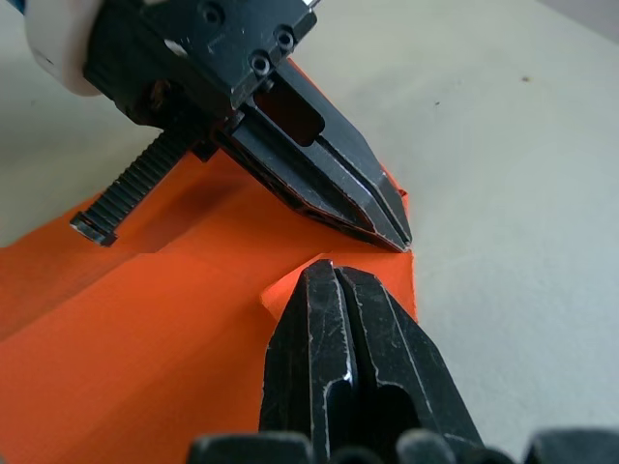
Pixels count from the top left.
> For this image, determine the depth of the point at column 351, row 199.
12.2 centimetres
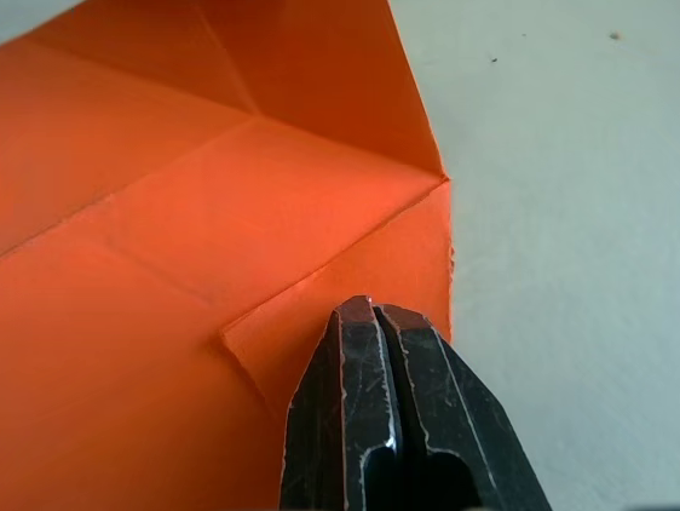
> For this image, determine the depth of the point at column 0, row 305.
10.5 centimetres
